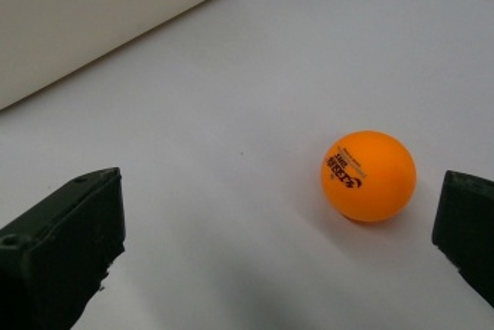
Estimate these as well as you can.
Could you tell me whether the orange ball seen at column 370, row 175 would fit into a gap 9.7 cm wide?
Answer: yes
